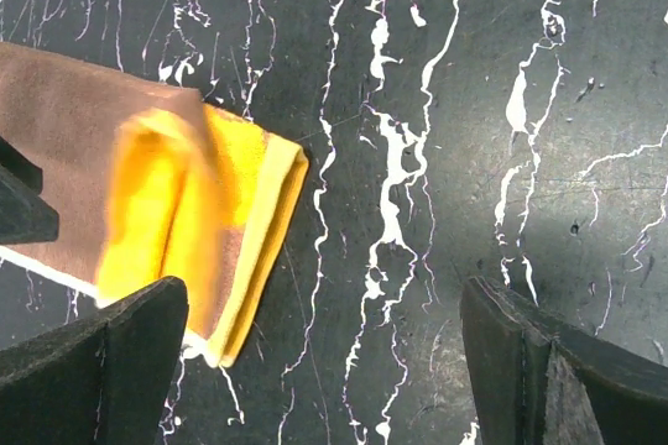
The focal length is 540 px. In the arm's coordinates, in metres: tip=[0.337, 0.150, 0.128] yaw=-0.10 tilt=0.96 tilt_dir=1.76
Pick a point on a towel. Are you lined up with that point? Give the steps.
Towel: at (175, 183)
Spot straight below the gripper: (420, 267)
Error right in the image ≈ -0.121 m
Error up in the image ≈ 0.043 m
Image right, in the arm's axes = (cos(yaw), sin(yaw)) = (cos(-0.10), sin(-0.10)) = (0.995, -0.100)
Image up, in the arm's axes = (-sin(yaw), cos(yaw)) = (0.100, 0.995)
Move = error right × image right + error up × image up = -0.121 × (0.995, -0.100) + 0.043 × (0.100, 0.995) = (-0.116, 0.055) m
Goal = tip + move = (0.337, 0.150) + (-0.116, 0.055) = (0.221, 0.205) m
Length of the move = √((-0.116)² + 0.055²) = 0.128 m
Lined up (within 0.02 m)? 0.128 ≥ 0.02, so no
